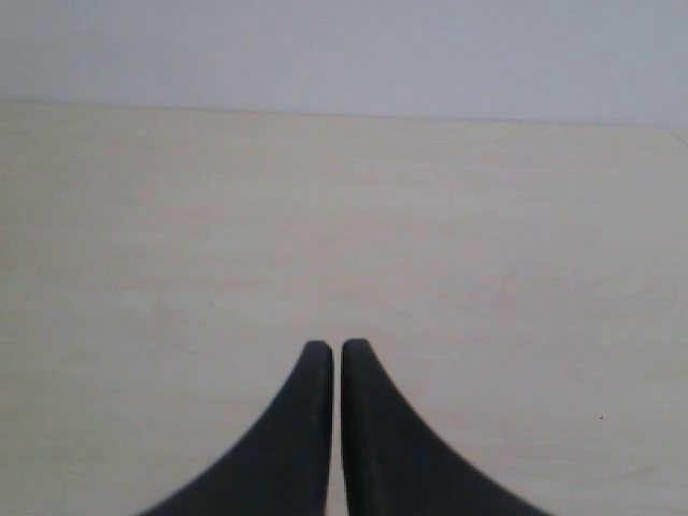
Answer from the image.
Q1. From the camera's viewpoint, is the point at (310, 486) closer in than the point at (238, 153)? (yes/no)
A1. Yes.

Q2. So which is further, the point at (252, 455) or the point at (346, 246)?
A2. The point at (346, 246).

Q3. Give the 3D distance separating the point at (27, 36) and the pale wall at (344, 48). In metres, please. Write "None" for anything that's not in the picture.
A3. 0.365 meters.

